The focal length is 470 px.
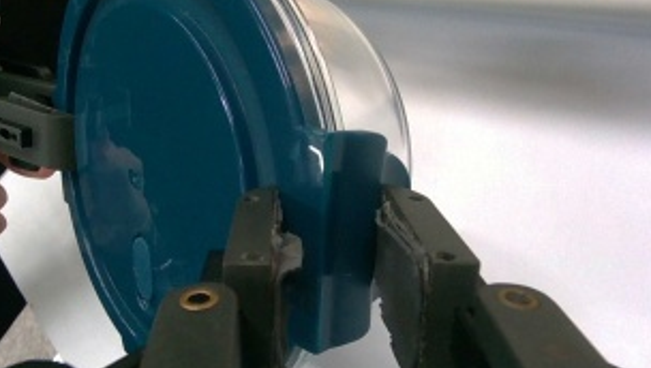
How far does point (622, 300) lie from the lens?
17.2 centimetres

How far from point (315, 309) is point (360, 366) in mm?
118

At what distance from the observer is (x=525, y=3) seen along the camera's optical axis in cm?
25.2

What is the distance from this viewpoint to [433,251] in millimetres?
76

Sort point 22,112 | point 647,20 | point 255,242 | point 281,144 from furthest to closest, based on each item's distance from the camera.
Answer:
point 647,20 > point 22,112 > point 281,144 > point 255,242

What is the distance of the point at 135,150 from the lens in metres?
0.162

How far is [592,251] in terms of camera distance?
185mm

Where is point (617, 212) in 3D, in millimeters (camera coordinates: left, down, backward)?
(-113, 11, -188)

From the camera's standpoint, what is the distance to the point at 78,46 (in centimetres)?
18.7

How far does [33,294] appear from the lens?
328mm

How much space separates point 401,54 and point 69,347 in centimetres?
27.8

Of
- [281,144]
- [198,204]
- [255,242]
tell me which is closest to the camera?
[255,242]

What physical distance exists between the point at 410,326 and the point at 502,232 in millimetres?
137

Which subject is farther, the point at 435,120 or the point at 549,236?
the point at 435,120

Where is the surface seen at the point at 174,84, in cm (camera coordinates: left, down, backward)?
(4.5, -3.0, -13.6)

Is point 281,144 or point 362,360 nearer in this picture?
point 281,144

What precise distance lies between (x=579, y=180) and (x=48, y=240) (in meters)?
0.363

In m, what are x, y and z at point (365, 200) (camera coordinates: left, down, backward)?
(-0.008, 0.003, -0.096)

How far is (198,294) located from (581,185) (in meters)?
0.182

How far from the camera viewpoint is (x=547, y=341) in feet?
0.202

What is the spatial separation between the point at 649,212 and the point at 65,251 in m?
0.356

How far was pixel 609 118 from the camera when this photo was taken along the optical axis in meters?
0.209

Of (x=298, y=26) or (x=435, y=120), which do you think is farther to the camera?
(x=435, y=120)
